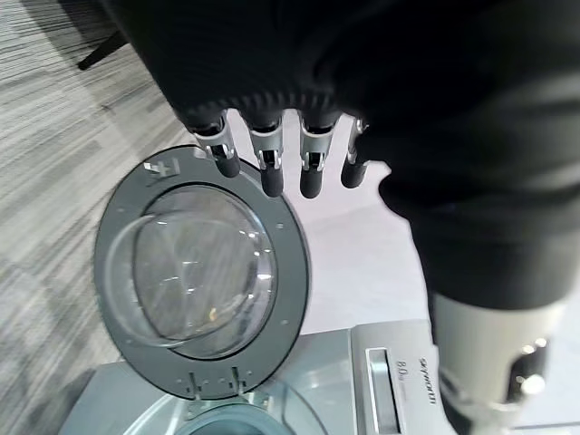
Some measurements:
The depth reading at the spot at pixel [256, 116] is 90 millimetres.
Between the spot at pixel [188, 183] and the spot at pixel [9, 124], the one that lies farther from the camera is the spot at pixel [9, 124].
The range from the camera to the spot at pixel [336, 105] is 72 millimetres.
